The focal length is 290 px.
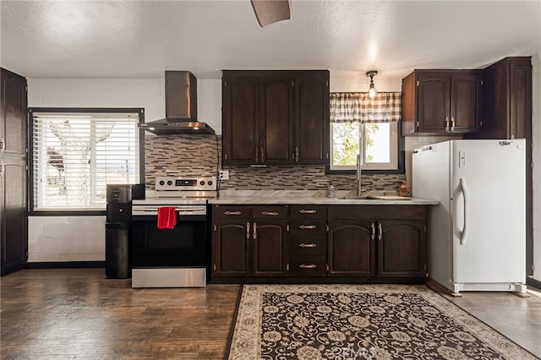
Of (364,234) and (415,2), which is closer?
(415,2)

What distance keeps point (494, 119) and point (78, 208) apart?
5.12m

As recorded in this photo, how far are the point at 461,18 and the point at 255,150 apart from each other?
2249mm

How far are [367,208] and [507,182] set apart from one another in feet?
4.30

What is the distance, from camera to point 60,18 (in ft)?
7.61

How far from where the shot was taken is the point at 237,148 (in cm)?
348

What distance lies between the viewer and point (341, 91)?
12.4 ft

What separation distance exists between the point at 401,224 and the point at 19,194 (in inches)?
178

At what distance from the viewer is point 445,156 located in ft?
9.59

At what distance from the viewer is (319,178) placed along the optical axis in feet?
12.3

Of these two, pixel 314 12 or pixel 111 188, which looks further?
pixel 111 188

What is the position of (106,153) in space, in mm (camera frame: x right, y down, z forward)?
(-2130, -347, 3828)

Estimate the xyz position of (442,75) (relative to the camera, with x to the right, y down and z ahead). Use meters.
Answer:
(2.02, -1.23, 3.45)

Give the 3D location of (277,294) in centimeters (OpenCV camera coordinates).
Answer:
(7, 112, 287)

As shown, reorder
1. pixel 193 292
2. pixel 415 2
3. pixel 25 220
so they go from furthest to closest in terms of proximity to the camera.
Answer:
pixel 25 220 → pixel 193 292 → pixel 415 2

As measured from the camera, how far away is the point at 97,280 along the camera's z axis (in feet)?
10.9

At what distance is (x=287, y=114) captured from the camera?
3467 millimetres

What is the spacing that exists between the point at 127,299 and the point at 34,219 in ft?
6.63

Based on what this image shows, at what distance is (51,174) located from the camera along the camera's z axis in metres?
3.80

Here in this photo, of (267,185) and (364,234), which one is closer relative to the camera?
(364,234)

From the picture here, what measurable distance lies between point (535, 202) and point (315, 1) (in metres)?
3.07

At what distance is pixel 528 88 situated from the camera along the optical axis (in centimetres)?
314

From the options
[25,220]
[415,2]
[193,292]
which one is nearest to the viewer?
[415,2]
